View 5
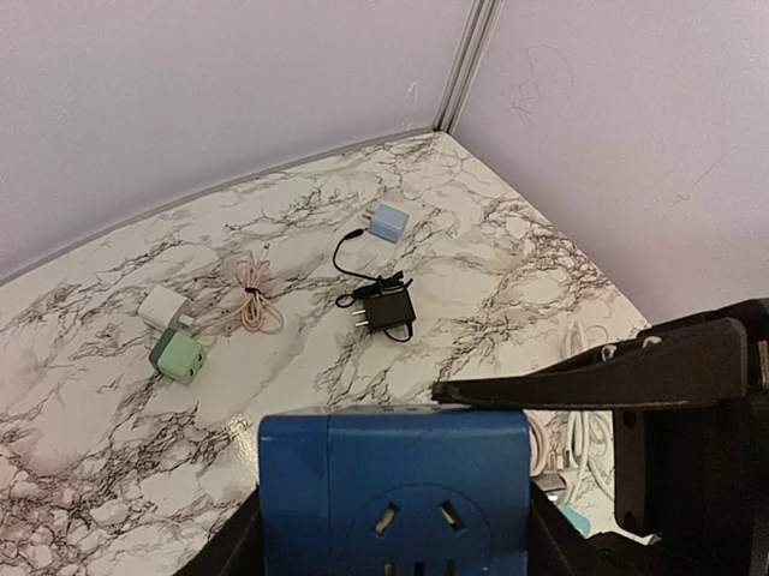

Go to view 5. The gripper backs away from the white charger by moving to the right.
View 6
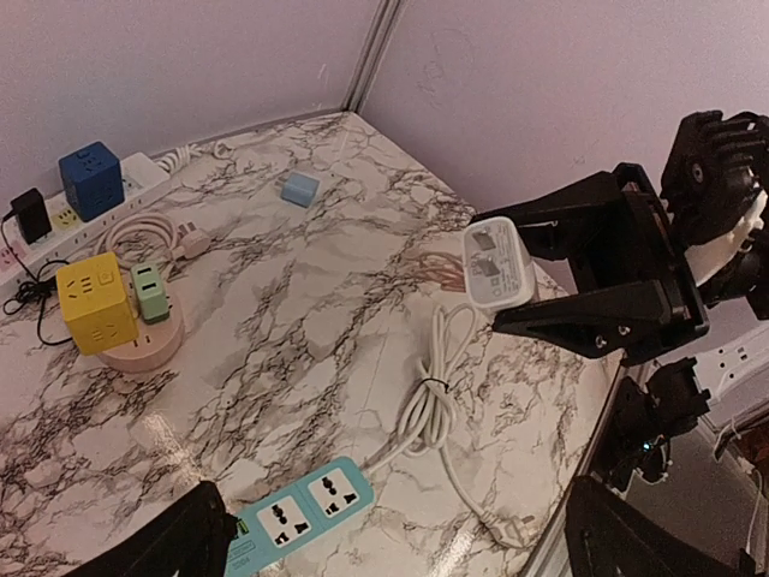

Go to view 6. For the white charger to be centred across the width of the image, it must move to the left.
